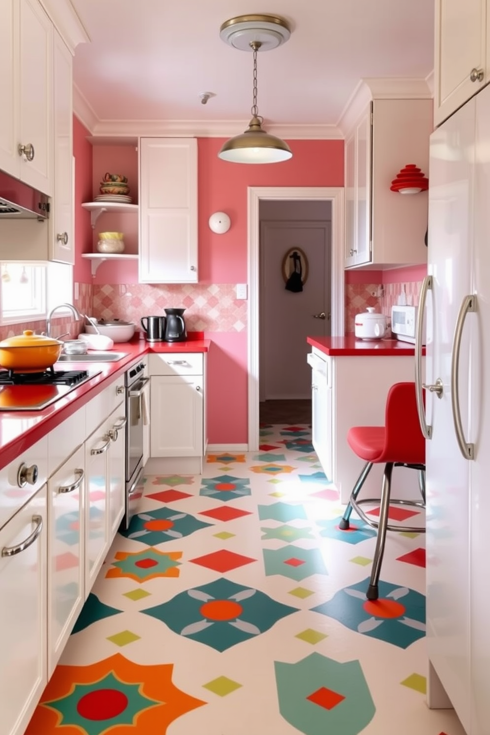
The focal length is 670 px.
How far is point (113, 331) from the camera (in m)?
4.71
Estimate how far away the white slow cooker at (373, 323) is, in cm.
424.6
